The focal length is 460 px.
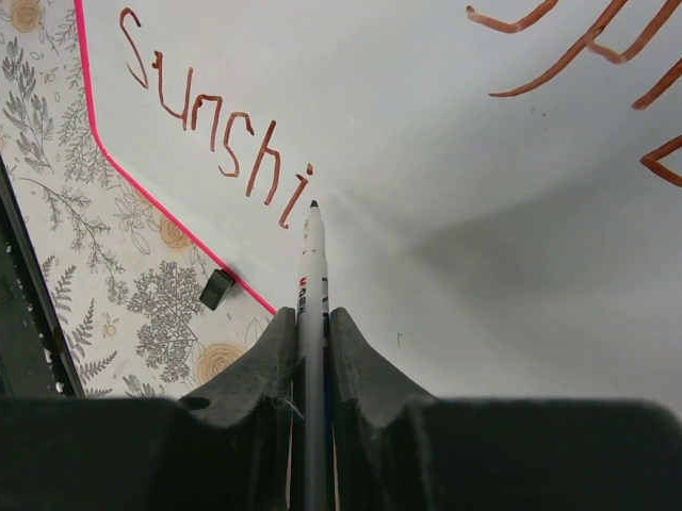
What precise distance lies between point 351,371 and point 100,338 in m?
0.300

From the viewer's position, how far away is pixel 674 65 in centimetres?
11.2

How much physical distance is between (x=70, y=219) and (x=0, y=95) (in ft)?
0.391

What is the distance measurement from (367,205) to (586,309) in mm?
88

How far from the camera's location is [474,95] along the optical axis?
142mm

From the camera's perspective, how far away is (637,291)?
0.146m

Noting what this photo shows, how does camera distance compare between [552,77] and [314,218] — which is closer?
[552,77]

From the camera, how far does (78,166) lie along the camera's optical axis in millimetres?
336

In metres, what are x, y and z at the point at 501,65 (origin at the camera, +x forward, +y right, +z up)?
(0.133, 0.045, 0.054)

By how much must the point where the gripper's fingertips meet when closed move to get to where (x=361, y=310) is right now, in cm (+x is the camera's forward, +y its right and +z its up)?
(8.5, 1.9, -0.8)

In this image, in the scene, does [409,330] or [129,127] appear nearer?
[409,330]

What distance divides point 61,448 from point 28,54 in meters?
0.422

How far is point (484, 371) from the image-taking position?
0.676 ft

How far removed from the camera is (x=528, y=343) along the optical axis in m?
0.183

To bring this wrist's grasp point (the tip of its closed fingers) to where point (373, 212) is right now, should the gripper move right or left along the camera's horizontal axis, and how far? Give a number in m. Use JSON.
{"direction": "right", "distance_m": 0.022}

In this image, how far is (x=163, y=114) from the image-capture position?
0.791 ft

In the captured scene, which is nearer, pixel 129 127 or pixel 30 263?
pixel 129 127

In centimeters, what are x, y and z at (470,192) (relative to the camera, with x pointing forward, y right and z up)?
(16.1, 4.4, 2.2)

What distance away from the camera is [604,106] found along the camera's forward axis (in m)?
0.124

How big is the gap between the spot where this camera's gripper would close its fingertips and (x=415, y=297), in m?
0.070

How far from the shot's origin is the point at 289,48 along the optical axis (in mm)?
172

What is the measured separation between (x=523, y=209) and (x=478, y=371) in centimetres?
8.6

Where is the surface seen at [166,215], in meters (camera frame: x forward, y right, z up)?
(0.303, -0.117, 0.027)

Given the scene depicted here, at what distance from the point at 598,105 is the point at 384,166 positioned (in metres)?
0.073

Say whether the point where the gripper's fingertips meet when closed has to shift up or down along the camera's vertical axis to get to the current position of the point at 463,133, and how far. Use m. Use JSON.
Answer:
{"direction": "up", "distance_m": 0.059}

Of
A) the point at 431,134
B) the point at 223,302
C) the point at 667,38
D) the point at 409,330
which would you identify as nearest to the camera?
the point at 667,38

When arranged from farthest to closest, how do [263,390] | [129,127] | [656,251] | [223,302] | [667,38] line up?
[223,302], [129,127], [656,251], [667,38], [263,390]
